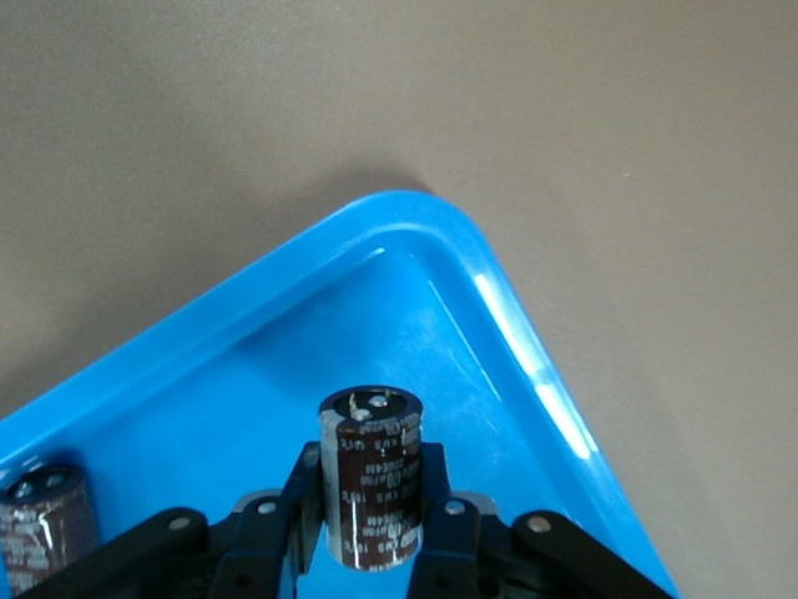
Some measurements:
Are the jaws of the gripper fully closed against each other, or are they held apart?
Held apart, around an object
need width of the dark electrolytic capacitor at [372, 438]
Around 2.7 cm.
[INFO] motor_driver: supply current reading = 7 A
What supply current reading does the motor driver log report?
The log reports a supply current reading of 7 A.
How far is the dark electrolytic capacitor at [372, 438] from where the picture was taken?
Around 12.6 cm.
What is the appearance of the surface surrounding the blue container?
The surface is plain, smooth and greyish-beige.
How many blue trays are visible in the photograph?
One blue tray
